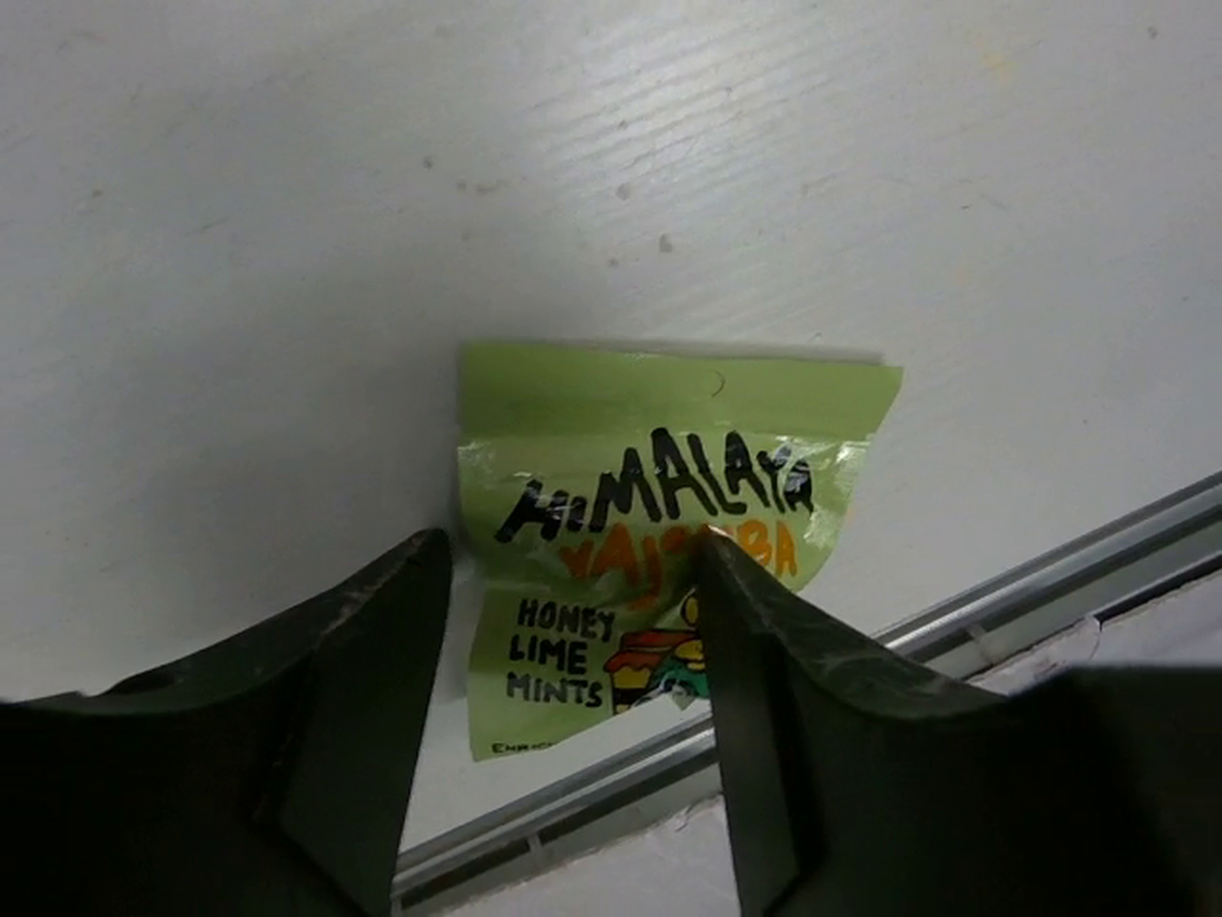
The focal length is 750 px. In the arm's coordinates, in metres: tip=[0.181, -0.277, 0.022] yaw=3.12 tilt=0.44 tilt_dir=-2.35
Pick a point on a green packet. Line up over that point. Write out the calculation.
Green packet: at (667, 516)
Spot straight below the gripper: (569, 550)
Error right in the picture ≈ 0.018 m
Error up in the picture ≈ 0.007 m
Picture right, in the arm's axes = (cos(yaw), sin(yaw)) = (cos(3.12), sin(3.12)) = (-1.000, 0.022)
Picture up, in the arm's axes = (-sin(yaw), cos(yaw)) = (-0.022, -1.000)
Move = error right × picture right + error up × picture up = 0.018 × (-1.000, 0.022) + 0.007 × (-0.022, -1.000) = (-0.018, -0.007) m
Goal = tip + move = (0.181, -0.277) + (-0.018, -0.007) = (0.163, -0.284) m
Distance to move = √((-0.018)² + (-0.007)²) = 0.019 m
Lined up to begin with (within 0.02 m)? 0.019 < 0.02, so yes
